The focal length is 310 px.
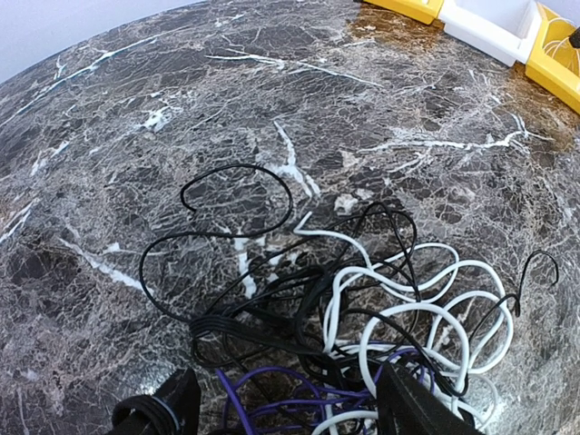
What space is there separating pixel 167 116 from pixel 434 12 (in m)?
0.33

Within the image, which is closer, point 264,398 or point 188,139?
point 264,398

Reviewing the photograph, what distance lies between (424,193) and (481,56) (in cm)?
26.4

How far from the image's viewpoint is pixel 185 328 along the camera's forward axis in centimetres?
14.7

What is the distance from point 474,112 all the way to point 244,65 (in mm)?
216

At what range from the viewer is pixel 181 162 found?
20.1 centimetres

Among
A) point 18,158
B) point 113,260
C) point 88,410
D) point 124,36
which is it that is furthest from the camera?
point 124,36

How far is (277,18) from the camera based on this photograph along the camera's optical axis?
0.32 m

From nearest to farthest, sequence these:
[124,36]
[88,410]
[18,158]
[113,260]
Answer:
[88,410] < [113,260] < [18,158] < [124,36]

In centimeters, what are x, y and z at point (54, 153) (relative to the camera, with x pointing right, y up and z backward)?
(-19.9, 5.5, -20.7)

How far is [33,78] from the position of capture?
27.4 centimetres

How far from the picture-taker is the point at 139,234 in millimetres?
173

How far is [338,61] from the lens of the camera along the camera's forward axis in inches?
10.52

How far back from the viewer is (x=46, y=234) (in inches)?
6.68

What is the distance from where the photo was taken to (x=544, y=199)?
196mm

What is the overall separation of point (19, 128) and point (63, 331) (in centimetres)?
23.2

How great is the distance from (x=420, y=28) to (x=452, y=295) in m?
0.34

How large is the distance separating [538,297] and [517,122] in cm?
18.1

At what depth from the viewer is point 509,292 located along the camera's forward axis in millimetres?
158

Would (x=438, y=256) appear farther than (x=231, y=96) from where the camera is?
No

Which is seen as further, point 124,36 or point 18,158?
point 124,36

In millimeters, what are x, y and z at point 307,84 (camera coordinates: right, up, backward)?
(15, 111, -246)

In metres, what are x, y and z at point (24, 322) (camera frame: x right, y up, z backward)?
(-0.167, -0.066, -0.138)
